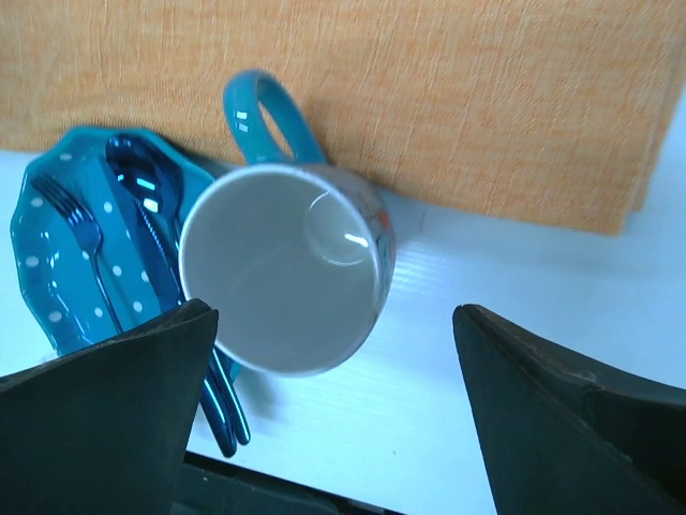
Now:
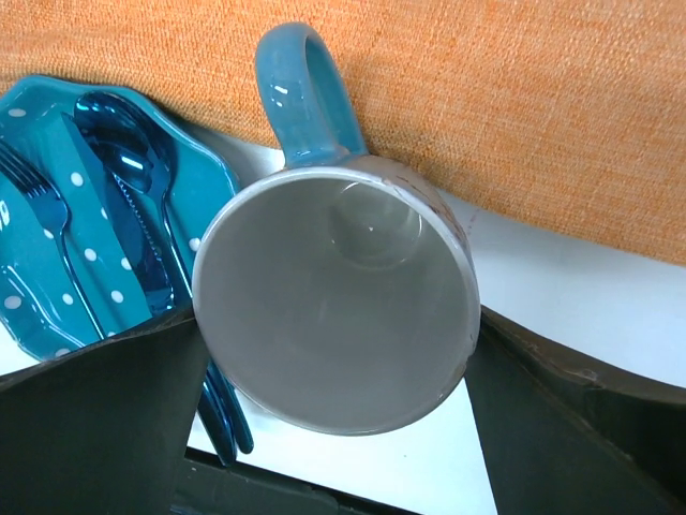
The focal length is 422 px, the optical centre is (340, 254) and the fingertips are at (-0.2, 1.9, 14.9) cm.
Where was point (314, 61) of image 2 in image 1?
[274, 96]
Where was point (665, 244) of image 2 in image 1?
[573, 214]
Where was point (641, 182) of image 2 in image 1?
[548, 167]
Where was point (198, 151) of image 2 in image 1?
[197, 173]
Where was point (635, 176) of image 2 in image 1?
[542, 162]
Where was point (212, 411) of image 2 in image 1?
[213, 406]
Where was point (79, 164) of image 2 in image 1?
[110, 195]
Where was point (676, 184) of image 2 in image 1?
[576, 164]
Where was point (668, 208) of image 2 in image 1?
[572, 185]
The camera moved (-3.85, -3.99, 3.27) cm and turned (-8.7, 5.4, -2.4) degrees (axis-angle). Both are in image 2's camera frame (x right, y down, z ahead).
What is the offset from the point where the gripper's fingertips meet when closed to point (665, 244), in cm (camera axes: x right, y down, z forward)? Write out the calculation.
Match in image 1: (573, 214)
Lens distortion: small
Without the rotation = (573, 214) rotated by (8.7, -5.4, 2.4) degrees = (531, 160)
Disparity in x = 531 − 665 = -134 px
Pixels from centre = 531 − 340 = 191 px
Depth = (focal length × move right − pixels from centre × move ahead) ÷ disparity = (422 × (-3.85) − 191 × 3.27) ÷ (-134) = (-1624.7 − 624.57) ÷ (-134) = -2249.27 ÷ (-134) = 16.8 cm
Right of the camera = (x − centre x) × depth ÷ focal length = (665 − 340) × 16.8 ÷ 422 = 12.9 cm
Down from the camera = (y − centre y) × depth ÷ focal length = (244 − 254) × 16.8 ÷ 422 = -0.4 cm
Offset = (right, down, depth) − fingertips = (12.9, -0.4, 16.8) − (-0.2, 1.9, 14.9) = (13.1, -2.3, 1.9) cm
If I closed now, would that point be between the fingertips? no
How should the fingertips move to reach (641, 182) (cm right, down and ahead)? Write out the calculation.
Match in image 1: (548, 167)
Lens distortion: small
Without the rotation = (548, 167) rotated by (8.7, -5.4, 2.4) degrees = (513, 111)
Disparity in x = 513 − 641 = -128 px
Pixels from centre = 513 − 340 = 173 px
Depth = (focal length × move right − pixels from centre × move ahead) ÷ disparity = (422 × (-3.85) − 173 × 3.27) ÷ (-128) = (-1624.7 − 565.71) ÷ (-128) = -2190.41 ÷ (-128) = 17.1 cm
Right of the camera ≈ 12.4 cm
Down from the camera ≈ -2.9 cm
Offset = (right, down, depth) − fingertips = (12.4, -2.9, 17.1) − (-0.2, 1.9, 14.9) = (12.6, -4.8, 2.2) cm
If I closed now, would that point be between the fingertips? no
